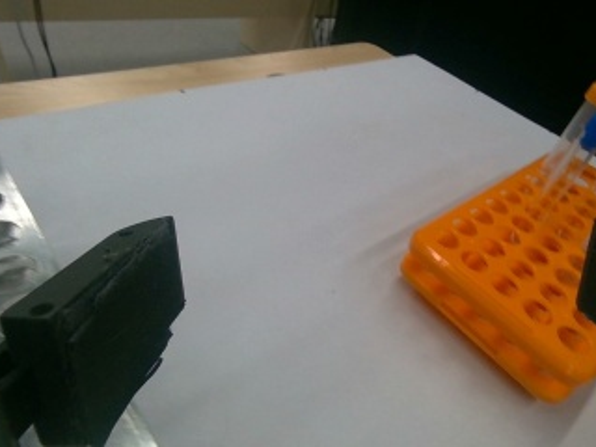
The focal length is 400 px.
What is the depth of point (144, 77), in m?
0.467
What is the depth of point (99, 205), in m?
0.284
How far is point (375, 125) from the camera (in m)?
0.453
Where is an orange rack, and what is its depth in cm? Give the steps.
Location: (492, 265)
Edges: (483, 193), (592, 379)
Apparent size = sqrt((592 - 483)^2 + (379 - 193)^2) = 216 px
Physical size: about 14.4 cm
Distance = focal length * physical size / apparent size = 400 * 14.4 / 216 = 26.7 cm
